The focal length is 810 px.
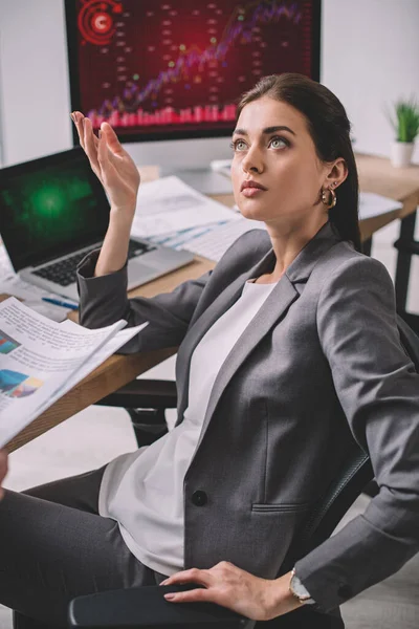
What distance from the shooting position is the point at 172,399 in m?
1.49

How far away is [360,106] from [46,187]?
7.77ft

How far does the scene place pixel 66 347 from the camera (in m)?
1.19

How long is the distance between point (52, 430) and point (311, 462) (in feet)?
5.79

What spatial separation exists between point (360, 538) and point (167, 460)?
1.35 ft

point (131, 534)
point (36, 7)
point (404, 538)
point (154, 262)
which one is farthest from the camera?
point (36, 7)

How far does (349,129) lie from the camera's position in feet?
4.16

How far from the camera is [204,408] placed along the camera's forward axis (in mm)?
1303

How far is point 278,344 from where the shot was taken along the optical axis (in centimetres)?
117

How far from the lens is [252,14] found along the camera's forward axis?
2.31 meters

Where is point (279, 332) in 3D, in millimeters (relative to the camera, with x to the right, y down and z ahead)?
(102, 27, 1177)

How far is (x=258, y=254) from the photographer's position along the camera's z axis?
146 centimetres

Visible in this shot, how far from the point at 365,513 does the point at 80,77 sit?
1.49 m

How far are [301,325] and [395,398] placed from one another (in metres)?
0.20

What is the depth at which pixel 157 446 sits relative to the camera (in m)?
1.41

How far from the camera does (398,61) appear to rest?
3650 mm

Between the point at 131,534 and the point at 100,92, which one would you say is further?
the point at 100,92

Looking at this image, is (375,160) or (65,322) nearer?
(65,322)

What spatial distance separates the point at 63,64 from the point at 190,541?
153 centimetres

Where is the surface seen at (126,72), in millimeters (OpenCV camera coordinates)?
(-226, -656, 2191)

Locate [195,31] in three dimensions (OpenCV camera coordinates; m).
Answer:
(-0.04, -0.78, 2.24)

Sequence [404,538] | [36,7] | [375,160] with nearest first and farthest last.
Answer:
[404,538], [36,7], [375,160]
